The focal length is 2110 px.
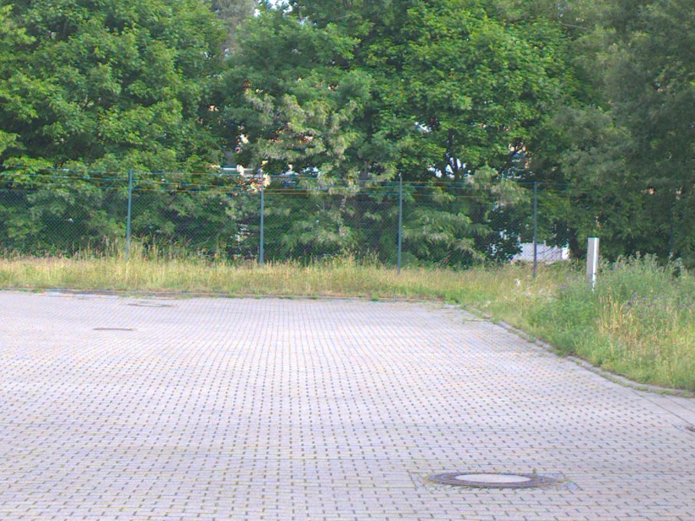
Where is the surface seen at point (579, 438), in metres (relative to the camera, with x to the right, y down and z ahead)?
(1.73, 1.32, 15.83)

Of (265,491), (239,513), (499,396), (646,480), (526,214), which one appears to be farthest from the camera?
(526,214)

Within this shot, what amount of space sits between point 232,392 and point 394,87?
3998 centimetres

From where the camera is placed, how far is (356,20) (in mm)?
63970

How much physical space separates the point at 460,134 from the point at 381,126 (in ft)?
8.33

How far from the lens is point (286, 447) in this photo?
1500 cm

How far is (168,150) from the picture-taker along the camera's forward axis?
5872cm

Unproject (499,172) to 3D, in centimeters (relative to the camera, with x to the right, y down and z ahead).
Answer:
(405, -232, 5663)

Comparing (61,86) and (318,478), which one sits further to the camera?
(61,86)

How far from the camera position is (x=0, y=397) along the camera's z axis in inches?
719

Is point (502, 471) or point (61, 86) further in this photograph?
point (61, 86)

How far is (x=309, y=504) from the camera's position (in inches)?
465

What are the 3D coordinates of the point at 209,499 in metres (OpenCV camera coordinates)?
(-0.77, 1.33, 11.80)

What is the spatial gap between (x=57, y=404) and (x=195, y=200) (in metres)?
41.0

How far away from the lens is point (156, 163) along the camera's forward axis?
57.3 metres

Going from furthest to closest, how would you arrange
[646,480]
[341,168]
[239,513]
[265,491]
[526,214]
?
1. [526,214]
2. [341,168]
3. [646,480]
4. [265,491]
5. [239,513]

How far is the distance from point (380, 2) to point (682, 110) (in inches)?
841

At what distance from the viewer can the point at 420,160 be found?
57875 mm

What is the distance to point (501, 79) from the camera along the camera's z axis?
57449 mm

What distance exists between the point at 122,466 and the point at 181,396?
5.04m

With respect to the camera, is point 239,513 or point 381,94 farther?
point 381,94

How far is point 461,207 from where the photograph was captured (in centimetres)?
5886

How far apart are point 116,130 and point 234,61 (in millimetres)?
5111
